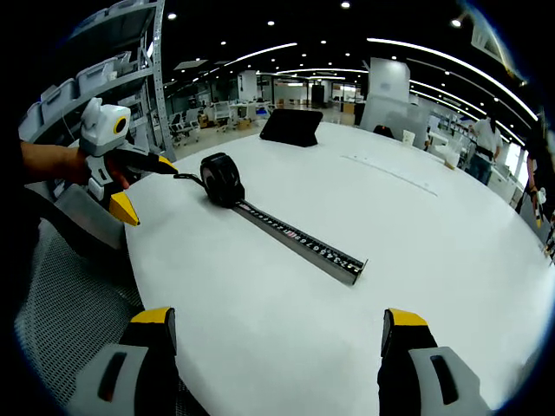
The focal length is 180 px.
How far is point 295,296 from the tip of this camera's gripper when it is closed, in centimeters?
5.8

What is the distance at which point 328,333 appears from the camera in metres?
0.146

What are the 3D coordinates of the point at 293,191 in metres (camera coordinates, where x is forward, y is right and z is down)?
(0.339, 0.026, -0.053)

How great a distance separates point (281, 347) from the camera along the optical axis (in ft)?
0.451

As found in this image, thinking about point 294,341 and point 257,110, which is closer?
point 294,341

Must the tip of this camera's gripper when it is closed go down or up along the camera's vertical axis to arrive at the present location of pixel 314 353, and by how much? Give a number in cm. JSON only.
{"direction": "down", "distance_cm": 5.8}

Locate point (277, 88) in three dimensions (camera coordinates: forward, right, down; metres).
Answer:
(4.606, -0.051, -4.046)

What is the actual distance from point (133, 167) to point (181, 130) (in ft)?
12.761

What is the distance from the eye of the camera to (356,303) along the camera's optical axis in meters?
0.168

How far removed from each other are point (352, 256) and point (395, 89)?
5.158 meters

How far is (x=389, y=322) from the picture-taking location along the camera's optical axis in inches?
3.05

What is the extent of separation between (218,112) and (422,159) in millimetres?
4410

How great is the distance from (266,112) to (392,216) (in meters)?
4.969

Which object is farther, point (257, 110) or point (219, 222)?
point (257, 110)

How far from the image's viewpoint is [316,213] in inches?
11.31

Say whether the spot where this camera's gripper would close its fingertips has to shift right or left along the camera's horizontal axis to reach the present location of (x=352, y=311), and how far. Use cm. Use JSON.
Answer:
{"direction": "right", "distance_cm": 7.1}

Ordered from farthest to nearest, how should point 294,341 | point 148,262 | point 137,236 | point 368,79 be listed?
point 368,79, point 137,236, point 148,262, point 294,341

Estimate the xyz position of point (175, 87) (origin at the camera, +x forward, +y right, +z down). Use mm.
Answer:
(3866, -3203, -4110)

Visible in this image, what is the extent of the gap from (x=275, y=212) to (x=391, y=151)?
617mm

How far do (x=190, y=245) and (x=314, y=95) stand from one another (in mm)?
6186

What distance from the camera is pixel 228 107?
12.124 ft

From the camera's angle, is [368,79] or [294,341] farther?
[368,79]

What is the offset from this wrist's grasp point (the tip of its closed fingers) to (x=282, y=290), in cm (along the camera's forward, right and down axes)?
(6.0, -0.1, 1.3)

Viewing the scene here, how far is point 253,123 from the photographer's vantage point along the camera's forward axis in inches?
162.70

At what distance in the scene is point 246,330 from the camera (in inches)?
5.91

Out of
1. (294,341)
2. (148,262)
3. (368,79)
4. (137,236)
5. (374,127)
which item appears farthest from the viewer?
(368,79)

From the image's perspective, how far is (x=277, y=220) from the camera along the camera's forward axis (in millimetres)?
263
